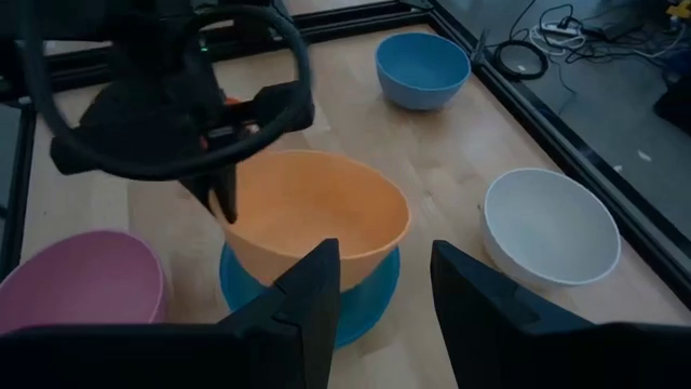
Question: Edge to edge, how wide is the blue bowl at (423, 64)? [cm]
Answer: 14.7 centimeters

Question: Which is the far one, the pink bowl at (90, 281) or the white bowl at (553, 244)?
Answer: the white bowl

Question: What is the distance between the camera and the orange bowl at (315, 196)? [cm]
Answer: 36.7 centimeters

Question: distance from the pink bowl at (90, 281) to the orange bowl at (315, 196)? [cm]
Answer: 26.1 centimeters

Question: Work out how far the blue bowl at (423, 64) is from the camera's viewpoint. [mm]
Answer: 610 millimeters

